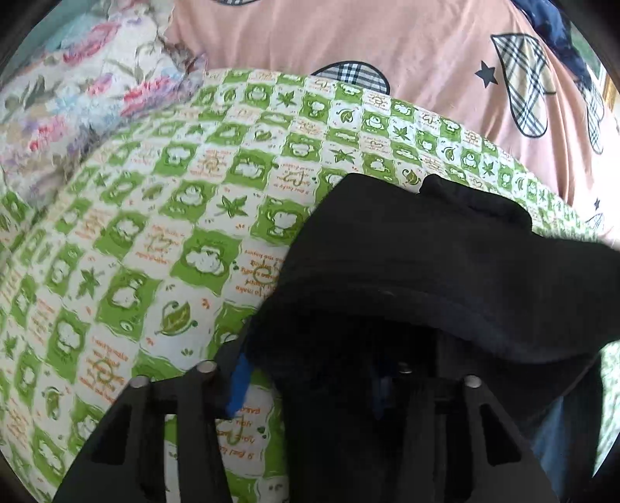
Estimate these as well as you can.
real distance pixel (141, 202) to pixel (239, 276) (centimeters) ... 11
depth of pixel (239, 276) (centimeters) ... 15
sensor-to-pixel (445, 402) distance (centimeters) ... 6
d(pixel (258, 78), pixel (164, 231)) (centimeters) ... 25
